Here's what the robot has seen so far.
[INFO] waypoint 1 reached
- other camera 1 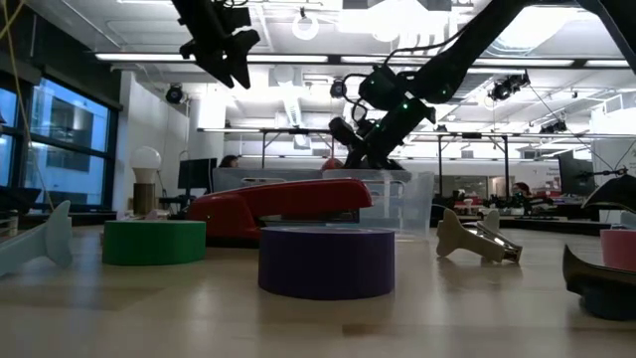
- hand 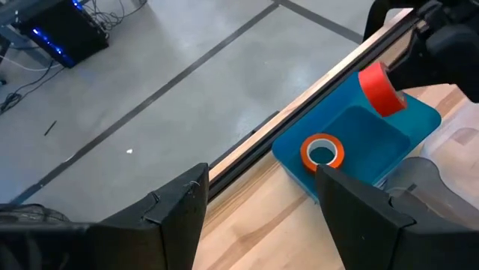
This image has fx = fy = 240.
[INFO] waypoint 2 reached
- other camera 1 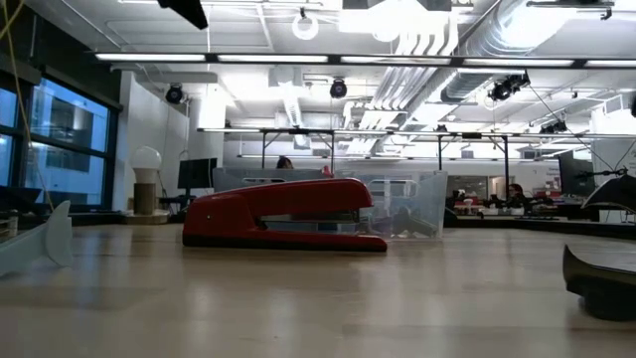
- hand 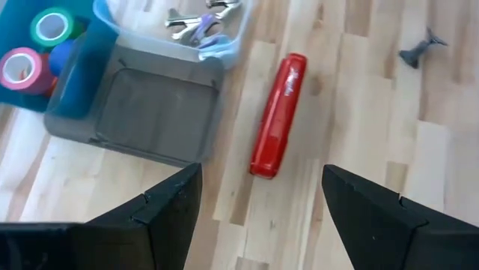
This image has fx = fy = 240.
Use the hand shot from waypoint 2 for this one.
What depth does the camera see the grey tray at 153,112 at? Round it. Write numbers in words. Thirty-seven centimetres.
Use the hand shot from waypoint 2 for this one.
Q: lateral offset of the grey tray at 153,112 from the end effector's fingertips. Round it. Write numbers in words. Left: fourteen centimetres.
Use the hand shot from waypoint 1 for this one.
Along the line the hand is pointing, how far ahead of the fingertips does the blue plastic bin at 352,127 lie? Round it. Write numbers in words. Twenty-seven centimetres.
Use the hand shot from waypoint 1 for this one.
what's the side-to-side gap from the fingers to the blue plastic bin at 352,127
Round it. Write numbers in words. Right: seventeen centimetres.
